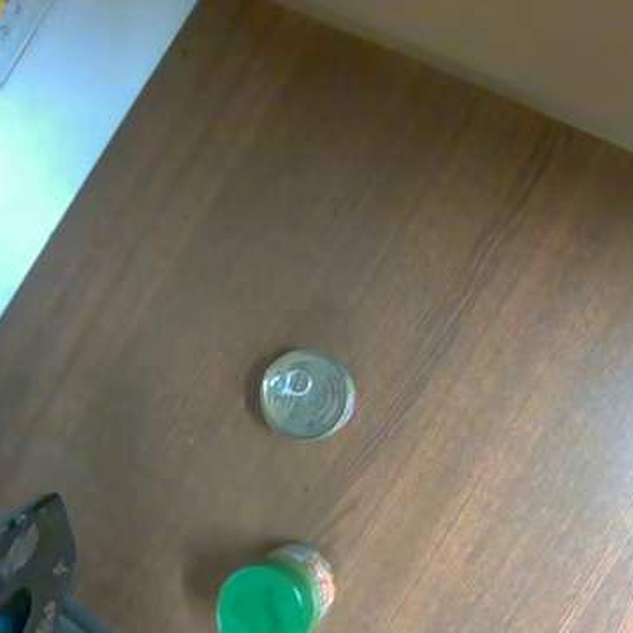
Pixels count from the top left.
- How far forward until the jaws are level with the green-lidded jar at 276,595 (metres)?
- Approx. 0.208 m.
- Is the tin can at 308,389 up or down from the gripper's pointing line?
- Down.
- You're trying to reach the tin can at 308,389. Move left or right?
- Left.
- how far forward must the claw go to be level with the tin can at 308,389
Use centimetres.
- Approx. 33.4 cm.
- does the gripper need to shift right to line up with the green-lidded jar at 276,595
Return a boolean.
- False
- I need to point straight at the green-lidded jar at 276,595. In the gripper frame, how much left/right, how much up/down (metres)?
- 0.067 m to the left, 0.273 m down.
